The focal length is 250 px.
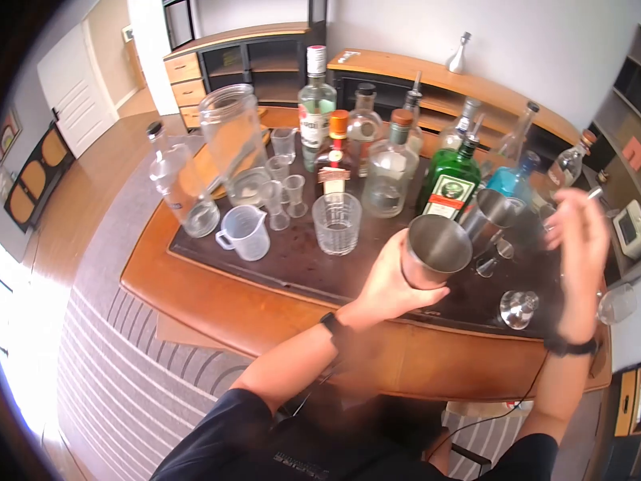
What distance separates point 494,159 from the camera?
0.45m

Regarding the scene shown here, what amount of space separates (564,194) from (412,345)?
0.34m

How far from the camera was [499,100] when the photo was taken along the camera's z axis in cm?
108.8

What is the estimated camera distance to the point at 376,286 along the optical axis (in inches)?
12.77

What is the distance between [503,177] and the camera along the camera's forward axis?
356mm

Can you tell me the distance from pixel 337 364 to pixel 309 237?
25.1cm

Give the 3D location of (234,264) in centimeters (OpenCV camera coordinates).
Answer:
(-17.9, 4.8, 48.9)

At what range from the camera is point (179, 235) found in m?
0.52

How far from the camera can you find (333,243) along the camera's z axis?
0.42 m

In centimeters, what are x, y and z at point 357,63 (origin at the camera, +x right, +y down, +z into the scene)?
(17.3, -104.2, 117.2)

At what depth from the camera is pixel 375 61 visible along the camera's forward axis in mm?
1194

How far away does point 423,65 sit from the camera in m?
1.20

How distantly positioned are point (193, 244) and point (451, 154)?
56.1cm

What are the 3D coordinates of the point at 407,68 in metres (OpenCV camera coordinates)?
(0.493, -1.089, 1.198)

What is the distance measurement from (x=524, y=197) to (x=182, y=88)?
221.4 centimetres

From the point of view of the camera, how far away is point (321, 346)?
1.050 feet

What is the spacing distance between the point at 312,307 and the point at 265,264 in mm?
130
